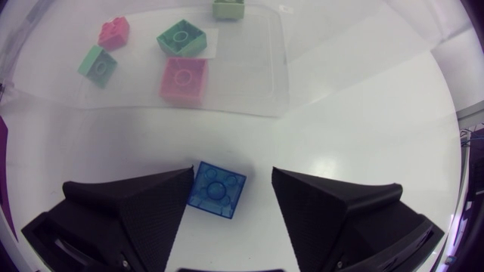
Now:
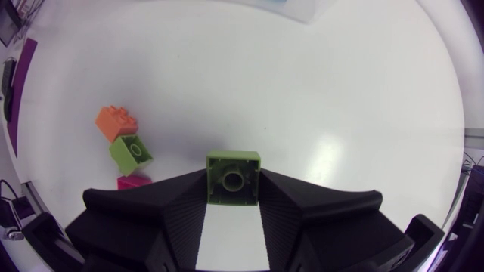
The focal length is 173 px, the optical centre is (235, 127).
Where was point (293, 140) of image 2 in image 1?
[281, 260]
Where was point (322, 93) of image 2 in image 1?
hidden
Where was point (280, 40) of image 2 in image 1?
[249, 157]
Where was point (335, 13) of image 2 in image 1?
[313, 80]
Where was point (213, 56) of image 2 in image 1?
hidden
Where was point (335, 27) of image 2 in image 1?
[316, 105]
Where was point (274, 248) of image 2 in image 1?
on the gripper
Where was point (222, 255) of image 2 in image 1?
out of view
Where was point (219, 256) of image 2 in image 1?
out of view
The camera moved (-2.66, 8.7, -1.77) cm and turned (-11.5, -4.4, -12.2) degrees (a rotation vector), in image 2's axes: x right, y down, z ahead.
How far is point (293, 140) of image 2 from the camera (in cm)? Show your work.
Same point in image 1: (281, 260)
Lens distortion: too large to triangulate
Depth ≈ 15.2 cm
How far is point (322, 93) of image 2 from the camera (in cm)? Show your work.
Same point in image 1: hidden, so can't triangulate
Depth ≈ 15.2 cm
